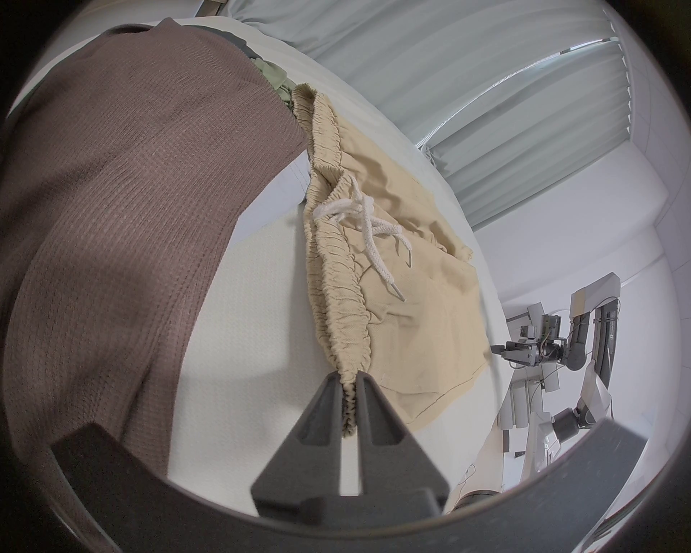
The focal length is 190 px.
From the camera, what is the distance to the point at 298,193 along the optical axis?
0.14 meters

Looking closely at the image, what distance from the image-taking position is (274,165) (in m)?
0.11

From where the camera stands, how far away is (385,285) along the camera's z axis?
0.14 m

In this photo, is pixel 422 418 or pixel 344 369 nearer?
pixel 344 369

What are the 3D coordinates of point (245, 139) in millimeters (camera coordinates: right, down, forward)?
(-57, -79, 84)

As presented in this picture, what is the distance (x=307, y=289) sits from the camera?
4.85 inches

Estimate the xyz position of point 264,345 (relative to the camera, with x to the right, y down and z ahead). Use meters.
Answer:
(-0.043, 0.037, 0.091)

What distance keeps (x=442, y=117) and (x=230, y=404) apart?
1.53 meters

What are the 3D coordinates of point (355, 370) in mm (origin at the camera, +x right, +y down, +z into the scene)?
(5, 47, 88)

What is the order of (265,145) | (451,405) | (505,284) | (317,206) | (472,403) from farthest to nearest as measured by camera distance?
(505,284)
(472,403)
(451,405)
(317,206)
(265,145)

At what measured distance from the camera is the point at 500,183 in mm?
1313

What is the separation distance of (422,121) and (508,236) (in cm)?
155.2

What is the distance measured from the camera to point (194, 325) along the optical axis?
0.07 meters

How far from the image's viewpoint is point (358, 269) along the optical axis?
136 mm

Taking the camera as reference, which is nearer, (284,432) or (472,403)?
(284,432)

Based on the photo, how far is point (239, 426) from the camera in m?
0.07

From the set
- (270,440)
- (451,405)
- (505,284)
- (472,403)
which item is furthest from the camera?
(505,284)

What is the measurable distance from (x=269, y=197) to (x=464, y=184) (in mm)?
1908

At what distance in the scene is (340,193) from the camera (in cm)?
13.5

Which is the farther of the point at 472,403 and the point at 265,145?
the point at 472,403

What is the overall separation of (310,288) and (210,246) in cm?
6.3

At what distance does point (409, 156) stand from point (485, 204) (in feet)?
5.08
